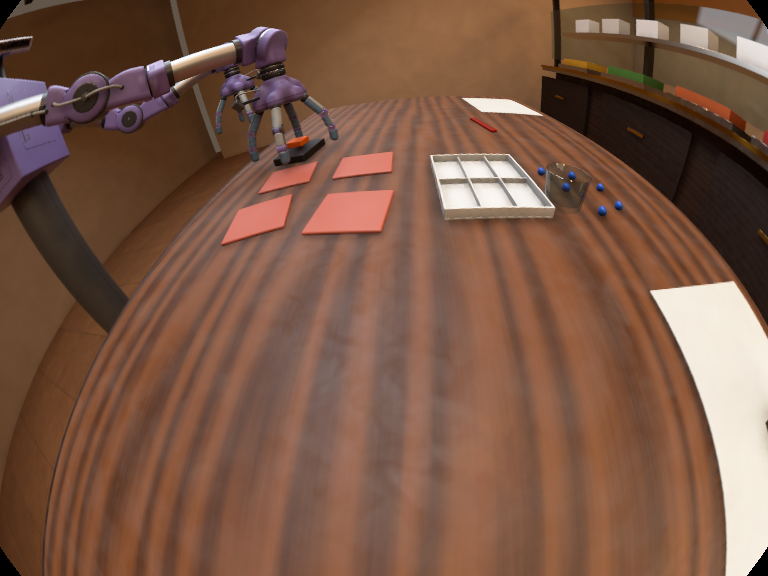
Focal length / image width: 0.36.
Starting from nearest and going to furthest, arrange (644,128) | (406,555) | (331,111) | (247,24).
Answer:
(406,555) → (331,111) → (644,128) → (247,24)

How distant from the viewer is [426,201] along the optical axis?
1.228 ft

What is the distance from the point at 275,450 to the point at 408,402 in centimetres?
10.5

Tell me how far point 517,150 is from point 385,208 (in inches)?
14.40

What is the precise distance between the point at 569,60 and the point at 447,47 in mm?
1799

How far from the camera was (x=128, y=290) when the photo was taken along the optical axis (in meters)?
1.77

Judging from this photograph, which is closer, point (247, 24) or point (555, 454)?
point (555, 454)

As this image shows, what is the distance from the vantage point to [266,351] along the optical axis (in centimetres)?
23.3

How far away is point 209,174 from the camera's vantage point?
12.181ft

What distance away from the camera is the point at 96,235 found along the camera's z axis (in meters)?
2.25

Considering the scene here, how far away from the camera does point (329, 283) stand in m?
0.28

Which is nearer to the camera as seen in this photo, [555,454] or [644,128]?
[555,454]

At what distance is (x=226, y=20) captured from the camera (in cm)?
241.7

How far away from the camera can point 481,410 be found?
0.569 ft

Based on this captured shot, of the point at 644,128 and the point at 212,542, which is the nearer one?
the point at 212,542

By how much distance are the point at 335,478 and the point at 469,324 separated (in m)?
0.16

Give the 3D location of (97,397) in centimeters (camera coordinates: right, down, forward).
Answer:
(-36.8, 14.1, 20.1)

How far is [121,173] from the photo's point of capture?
2.54 meters

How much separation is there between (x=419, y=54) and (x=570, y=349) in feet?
14.72

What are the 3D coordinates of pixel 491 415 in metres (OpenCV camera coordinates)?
(0.074, 0.088, 0.169)

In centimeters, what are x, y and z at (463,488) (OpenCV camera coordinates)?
(5.0, 12.5, 13.8)

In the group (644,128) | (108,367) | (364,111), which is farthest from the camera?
(644,128)

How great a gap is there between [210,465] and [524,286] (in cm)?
31.8
